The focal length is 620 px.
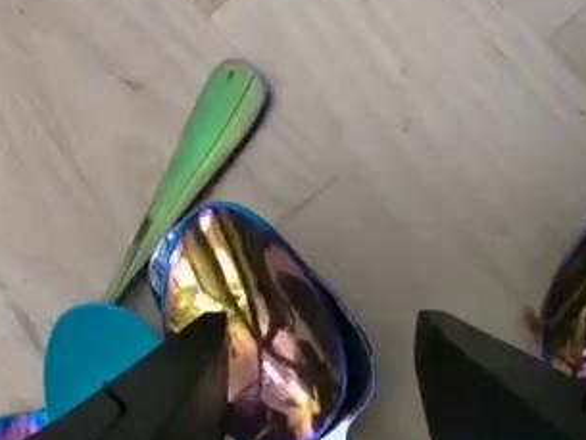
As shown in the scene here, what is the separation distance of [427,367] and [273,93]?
0.211ft

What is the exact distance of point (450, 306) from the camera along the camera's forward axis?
0.120m

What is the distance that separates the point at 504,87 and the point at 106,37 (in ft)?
0.289

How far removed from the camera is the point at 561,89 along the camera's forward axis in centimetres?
11.6

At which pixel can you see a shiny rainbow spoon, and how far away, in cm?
(262, 337), 11.3 cm

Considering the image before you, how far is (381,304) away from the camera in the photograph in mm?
123

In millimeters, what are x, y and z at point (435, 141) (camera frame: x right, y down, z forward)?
(27, -15, 122)

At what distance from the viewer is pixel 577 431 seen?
0.213 ft

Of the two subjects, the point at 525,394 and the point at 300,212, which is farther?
the point at 300,212

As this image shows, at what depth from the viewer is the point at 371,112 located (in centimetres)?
12.5

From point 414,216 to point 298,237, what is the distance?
24 millimetres

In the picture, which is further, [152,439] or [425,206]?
[425,206]

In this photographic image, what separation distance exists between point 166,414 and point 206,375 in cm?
1.5

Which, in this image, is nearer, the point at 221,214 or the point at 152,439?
the point at 152,439

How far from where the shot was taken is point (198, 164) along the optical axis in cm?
13.3

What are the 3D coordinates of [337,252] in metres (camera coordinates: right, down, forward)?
(0.009, 0.007, 0.126)

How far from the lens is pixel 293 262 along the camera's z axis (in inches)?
4.68

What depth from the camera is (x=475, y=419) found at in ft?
0.272
